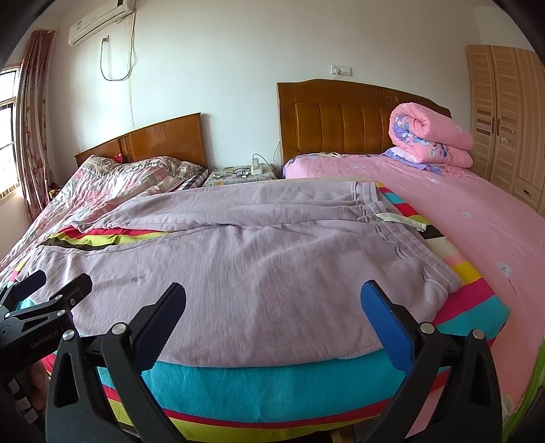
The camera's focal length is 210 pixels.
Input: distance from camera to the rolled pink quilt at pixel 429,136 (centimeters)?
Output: 97.3 cm.
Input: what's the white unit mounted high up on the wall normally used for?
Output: cooling the room
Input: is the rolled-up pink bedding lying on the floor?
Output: no, it's up on a bed.
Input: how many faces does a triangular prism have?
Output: a triangular prism has five faces.
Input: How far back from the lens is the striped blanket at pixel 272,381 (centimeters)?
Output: 15.7 cm.
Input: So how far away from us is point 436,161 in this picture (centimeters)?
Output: 105.7 cm.
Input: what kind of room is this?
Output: it's a bedroom with beds and wooden headboards.
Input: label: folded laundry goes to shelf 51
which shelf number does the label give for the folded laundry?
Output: shelf 51
